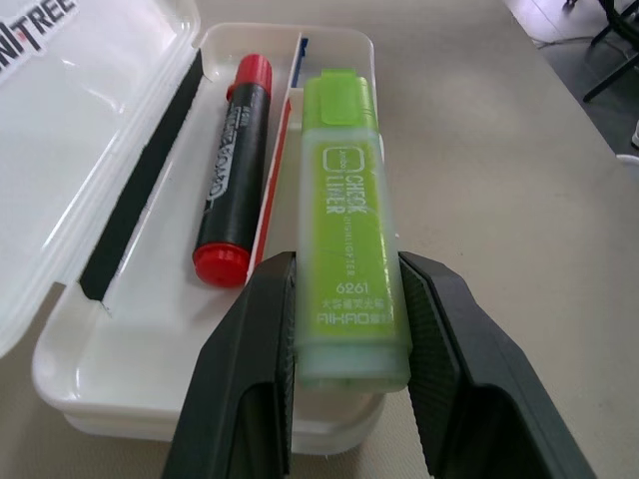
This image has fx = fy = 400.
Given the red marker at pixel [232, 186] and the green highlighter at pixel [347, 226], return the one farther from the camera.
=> The red marker
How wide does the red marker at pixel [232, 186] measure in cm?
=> Approx. 1.7 cm
